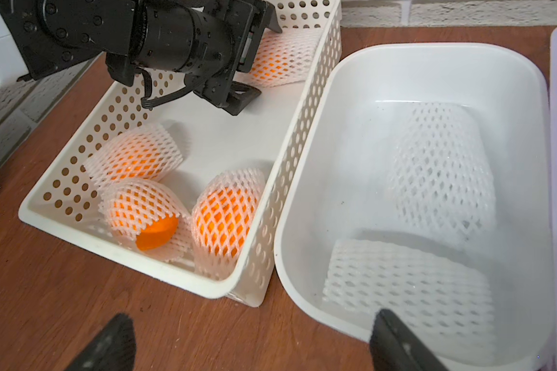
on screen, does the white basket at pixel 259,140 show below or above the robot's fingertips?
Above.
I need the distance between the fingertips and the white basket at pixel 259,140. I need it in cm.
About 29.0 centimeters.
